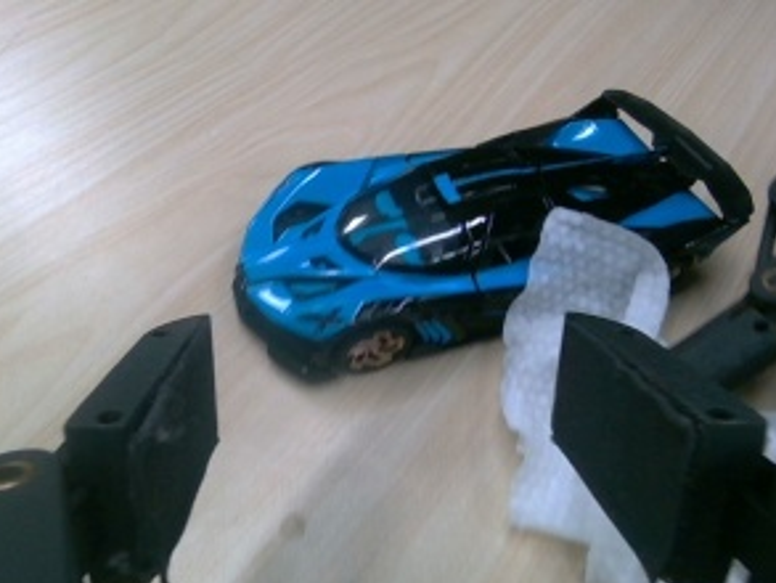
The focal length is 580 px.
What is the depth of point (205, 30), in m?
0.283
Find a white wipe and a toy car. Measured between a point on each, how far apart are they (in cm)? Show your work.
White wipe: at (597, 268), depth ≈ 15.5 cm
Toy car: at (390, 239), depth ≈ 16.5 cm
Offset in the image plane ≈ 5.5 cm
Depth offset = 16.5 - 15.5 = 1.0 cm
Total distance = √(offset in the image plane² + depth offset²) = √(5.5² + 1.0²) = 5.6 cm
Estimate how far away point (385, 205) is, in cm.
17.4
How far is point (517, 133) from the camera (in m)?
0.190
